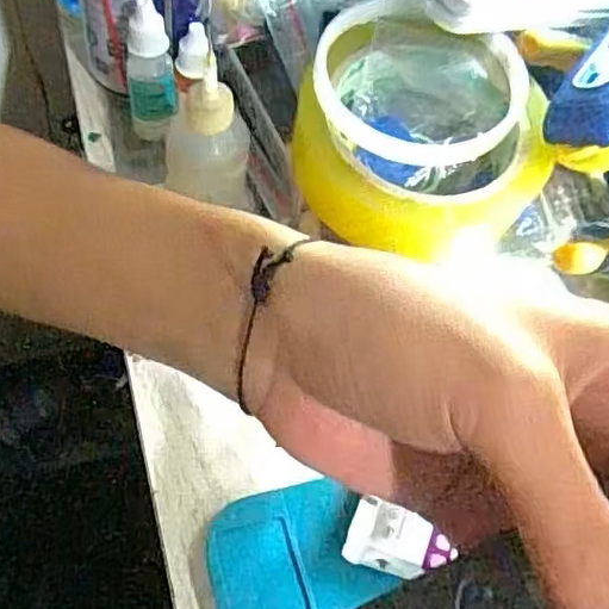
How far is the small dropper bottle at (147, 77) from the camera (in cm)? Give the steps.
Opposite edges: (140, 0), (157, 140)
True span ≈ 7.1 cm
Span in the image = √((157 − 140)² + (140 − 0)²) = 141 px
Focal length ≈ 710 px
Distance from the camera = focal length × true span / span in the image = 710 × 7.1 / 141 = 35.8 cm
